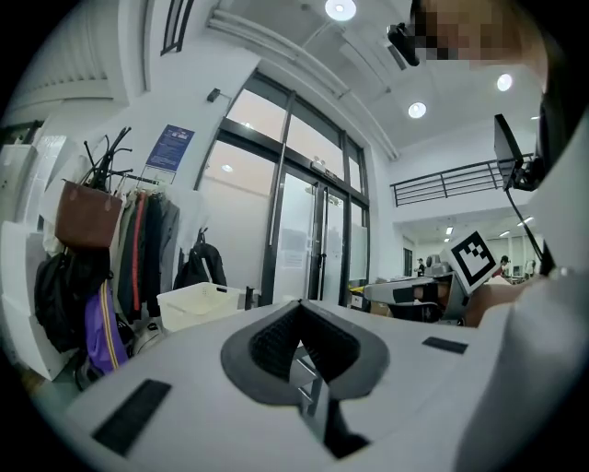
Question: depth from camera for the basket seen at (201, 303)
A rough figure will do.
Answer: 0.7 metres

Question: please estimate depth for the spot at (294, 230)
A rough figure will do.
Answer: 2.0 metres

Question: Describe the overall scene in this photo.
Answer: A wide fisheye view shows a bright indoor space with white walls, tall dark-framed glass doors and round ceiling lights. Coats and bags hang on a rack to the left, and a gripper fills the foreground. A person with a blurred face is partly visible at the upper right, and a railing runs along an upper level.

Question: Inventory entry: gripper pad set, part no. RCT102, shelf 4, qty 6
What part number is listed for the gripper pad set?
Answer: RCT102

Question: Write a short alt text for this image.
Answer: Fisheye view from a gripper camera of a bright room with glass doors and a rack of coats and bags.

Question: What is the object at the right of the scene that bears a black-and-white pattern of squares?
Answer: It is a square fiducial marker, like those used for camera tracking.

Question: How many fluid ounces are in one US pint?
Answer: 16 fluid ounces

